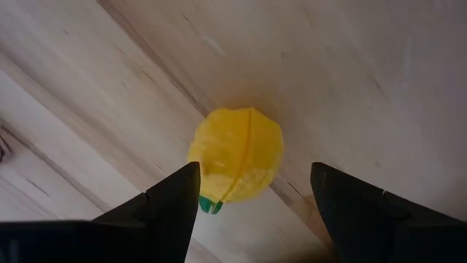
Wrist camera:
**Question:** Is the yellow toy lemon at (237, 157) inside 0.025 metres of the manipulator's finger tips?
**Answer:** yes

